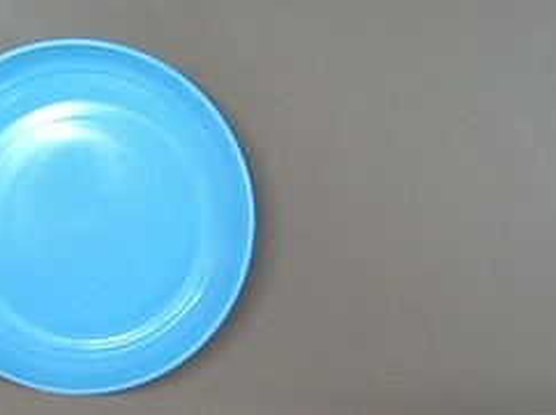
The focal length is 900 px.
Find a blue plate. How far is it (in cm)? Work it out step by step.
Location: (77, 199)
Edge pixels: (77, 40), (77, 393)
Size in the image = 393 - 40 = 353 px
Actual size ≈ 20.0 cm
Distance from the camera = focal length · actual size / size in the image = 900 · 20.0 / 353 = 51.0 cm
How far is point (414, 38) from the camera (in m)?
0.509
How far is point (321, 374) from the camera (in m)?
0.542
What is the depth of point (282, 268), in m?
0.531
